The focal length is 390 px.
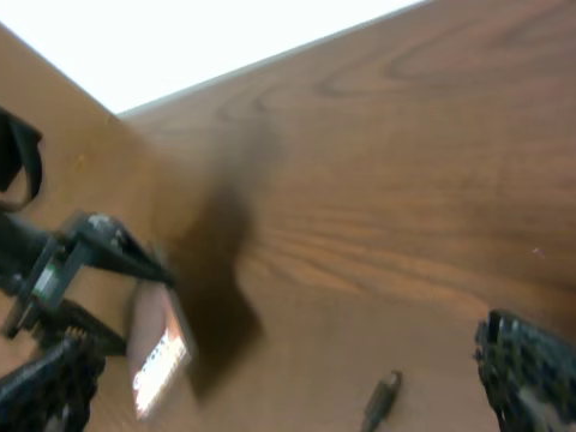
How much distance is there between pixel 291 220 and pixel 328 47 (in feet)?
0.86

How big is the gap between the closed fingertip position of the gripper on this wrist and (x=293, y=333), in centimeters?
21.5

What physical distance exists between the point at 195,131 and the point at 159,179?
95mm

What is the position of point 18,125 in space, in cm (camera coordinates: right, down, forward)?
(-20.3, -6.8, 28.3)

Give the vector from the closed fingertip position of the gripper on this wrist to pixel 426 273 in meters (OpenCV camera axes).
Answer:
(0.097, 0.004, 0.171)

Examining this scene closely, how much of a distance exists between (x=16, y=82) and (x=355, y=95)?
801mm

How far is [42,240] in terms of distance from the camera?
11.54 inches

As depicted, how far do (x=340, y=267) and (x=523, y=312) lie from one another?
12.8 cm

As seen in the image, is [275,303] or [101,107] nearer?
[275,303]

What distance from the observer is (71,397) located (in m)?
0.09

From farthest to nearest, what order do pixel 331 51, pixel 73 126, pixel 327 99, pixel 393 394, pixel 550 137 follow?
pixel 73 126 → pixel 331 51 → pixel 327 99 → pixel 550 137 → pixel 393 394

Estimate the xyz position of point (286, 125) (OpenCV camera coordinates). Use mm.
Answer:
(-2, -108, 465)

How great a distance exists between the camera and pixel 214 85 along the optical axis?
669 millimetres

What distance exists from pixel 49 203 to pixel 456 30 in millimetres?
891

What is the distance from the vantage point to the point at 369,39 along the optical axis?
1.501ft

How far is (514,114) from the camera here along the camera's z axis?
289 mm

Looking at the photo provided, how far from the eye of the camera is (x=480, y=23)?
1.187 feet

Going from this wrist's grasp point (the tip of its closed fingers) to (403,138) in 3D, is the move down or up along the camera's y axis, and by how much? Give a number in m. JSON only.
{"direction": "up", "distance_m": 0.102}

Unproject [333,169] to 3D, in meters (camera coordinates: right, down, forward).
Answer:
(0.043, -0.044, 0.374)

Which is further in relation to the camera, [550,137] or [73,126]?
[73,126]

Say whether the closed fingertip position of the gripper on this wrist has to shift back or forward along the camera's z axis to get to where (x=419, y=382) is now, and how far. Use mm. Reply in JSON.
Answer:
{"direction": "forward", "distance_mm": 137}

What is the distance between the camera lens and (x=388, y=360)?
0.818ft

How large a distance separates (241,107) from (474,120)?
0.34 metres

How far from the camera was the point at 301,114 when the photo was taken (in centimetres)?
45.6

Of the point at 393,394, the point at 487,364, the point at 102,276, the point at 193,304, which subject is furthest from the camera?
the point at 102,276

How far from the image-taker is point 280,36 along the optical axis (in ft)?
1.81

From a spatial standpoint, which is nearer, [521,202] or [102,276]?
[521,202]
